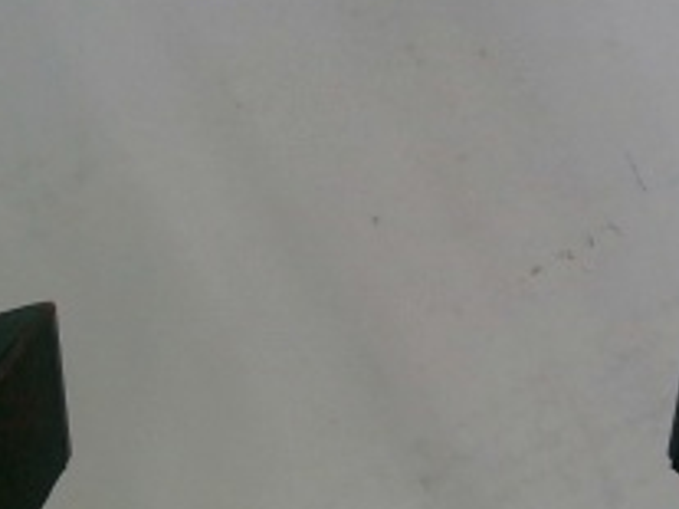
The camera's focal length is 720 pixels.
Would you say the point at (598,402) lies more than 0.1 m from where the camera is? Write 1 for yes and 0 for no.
1
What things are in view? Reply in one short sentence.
A pale grey surface with a few small dark marks, and two dark gripper fingers at the left and right edges.
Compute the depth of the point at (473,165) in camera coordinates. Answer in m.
Seen from the camera, the point at (473,165) lies at a depth of 0.245 m.
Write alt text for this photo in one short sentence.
A robot gripper's view of a plain, pale surface with a few faint marks.
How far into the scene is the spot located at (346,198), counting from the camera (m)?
In camera coordinates, the spot located at (346,198) has a depth of 0.242 m.
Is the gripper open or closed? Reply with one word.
Open
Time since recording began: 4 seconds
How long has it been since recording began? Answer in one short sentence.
It has been 4 seconds since recording began.
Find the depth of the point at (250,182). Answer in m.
Relative to the camera, the point at (250,182) sits at a depth of 0.240 m.
